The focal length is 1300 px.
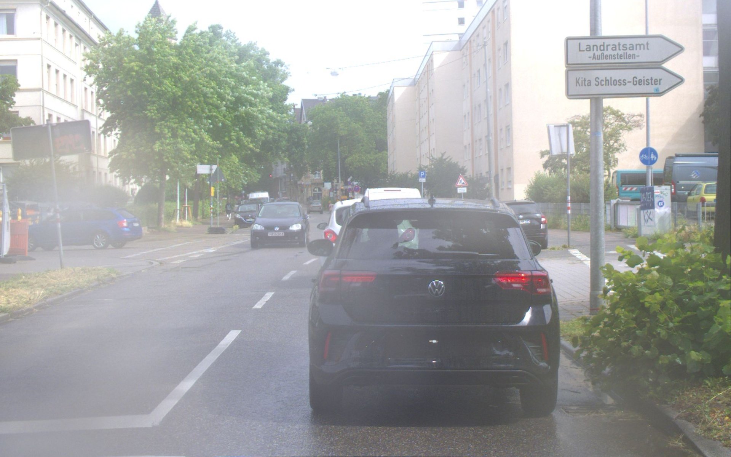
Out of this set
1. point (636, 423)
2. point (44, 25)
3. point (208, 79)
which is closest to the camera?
point (636, 423)

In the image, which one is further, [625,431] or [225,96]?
[225,96]

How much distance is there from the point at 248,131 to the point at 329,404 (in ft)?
189

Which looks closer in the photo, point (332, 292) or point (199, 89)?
point (332, 292)

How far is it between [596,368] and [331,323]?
7.47ft

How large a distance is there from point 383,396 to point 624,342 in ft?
7.05

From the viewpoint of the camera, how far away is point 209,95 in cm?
6408

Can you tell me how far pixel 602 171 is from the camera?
56687 mm

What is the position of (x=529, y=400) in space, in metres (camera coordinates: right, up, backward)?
(1.11, -1.17, -8.70)

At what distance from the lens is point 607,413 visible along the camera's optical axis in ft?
31.1

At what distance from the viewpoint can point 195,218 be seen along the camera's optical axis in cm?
7742

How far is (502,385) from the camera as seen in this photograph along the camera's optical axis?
8.62m

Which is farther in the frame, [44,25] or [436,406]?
[44,25]

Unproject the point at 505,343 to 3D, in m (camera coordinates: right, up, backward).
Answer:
(0.90, -0.75, -8.30)

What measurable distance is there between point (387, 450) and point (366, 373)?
0.62m

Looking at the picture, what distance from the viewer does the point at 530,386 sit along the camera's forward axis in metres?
8.74

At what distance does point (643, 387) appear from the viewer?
960 cm

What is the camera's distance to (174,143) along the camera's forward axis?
63.4 metres

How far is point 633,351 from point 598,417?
0.66m

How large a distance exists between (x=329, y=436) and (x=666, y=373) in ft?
8.49

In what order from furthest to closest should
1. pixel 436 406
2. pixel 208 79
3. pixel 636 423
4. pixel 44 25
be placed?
pixel 44 25
pixel 208 79
pixel 636 423
pixel 436 406

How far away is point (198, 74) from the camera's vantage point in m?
64.2

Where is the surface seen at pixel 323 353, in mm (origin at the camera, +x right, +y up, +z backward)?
(-264, -864, -8753)
